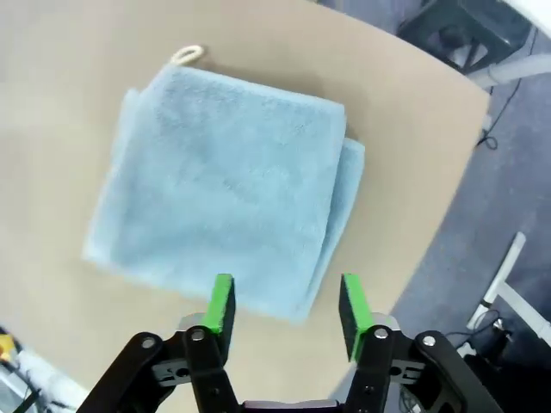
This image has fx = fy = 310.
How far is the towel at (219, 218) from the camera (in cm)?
24.8
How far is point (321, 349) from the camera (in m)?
0.310
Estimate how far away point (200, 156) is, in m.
0.237
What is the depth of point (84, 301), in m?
0.333
